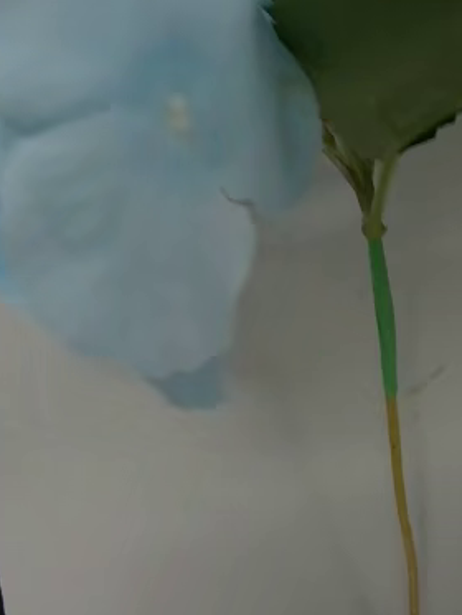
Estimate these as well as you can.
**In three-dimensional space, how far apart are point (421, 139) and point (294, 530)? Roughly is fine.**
13cm

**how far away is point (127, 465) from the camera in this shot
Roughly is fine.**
21cm

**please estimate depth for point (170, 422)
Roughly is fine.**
21cm

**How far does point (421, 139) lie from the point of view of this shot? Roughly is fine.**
19cm

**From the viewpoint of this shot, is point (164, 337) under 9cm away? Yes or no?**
No

